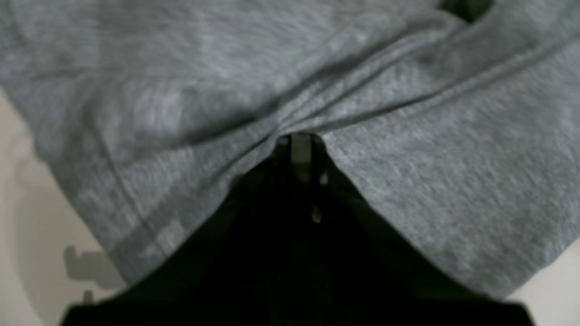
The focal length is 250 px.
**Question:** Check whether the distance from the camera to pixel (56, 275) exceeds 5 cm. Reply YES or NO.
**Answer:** YES.

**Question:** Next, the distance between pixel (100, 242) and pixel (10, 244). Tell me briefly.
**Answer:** About 3.5 cm apart.

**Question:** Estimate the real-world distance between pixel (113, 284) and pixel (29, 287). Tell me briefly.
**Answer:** Somewhere around 3.4 cm.

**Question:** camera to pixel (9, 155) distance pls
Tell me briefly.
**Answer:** Close to 11.2 cm.

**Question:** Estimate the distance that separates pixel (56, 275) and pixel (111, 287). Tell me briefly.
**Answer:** Roughly 2.4 cm in a straight line.

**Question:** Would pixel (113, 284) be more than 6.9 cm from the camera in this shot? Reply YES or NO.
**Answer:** YES.

